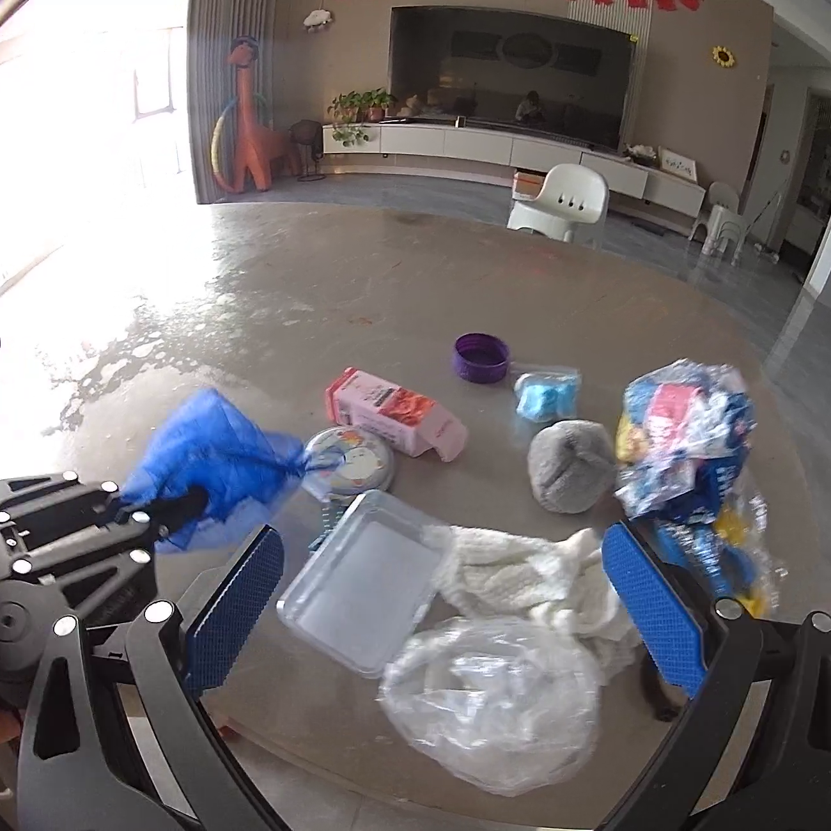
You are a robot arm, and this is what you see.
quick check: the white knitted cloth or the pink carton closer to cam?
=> white knitted cloth
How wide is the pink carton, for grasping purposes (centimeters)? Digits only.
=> 3.5
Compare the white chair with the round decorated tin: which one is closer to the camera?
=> round decorated tin
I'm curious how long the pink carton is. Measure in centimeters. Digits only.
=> 9.7
